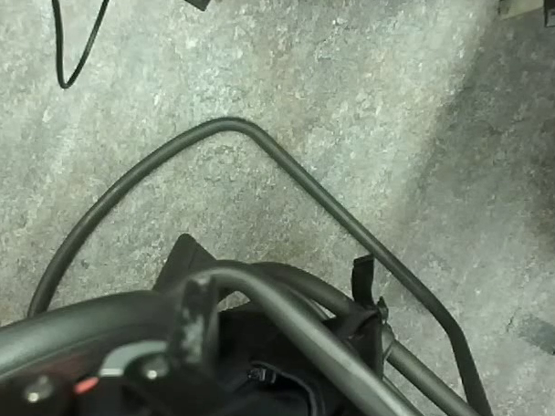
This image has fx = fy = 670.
1. The spot at pixel (x=425, y=223): more than 70 cm from the lens or not?
a) Yes
b) No
a) Yes
2. From the camera, how far is the spot at pixel (x=304, y=136)?
a) 182 cm
b) 81 cm
c) 122 cm
d) 272 cm
c) 122 cm
3. In this photo, does the spot at pixel (x=225, y=102) lie less than 300 cm from the point the shot was taken from?
a) No
b) Yes
b) Yes
4. how far apart the spot at pixel (x=146, y=154) and the spot at pixel (x=425, y=223)
a) 14 cm
b) 22 cm
c) 34 cm
d) 53 cm
d) 53 cm
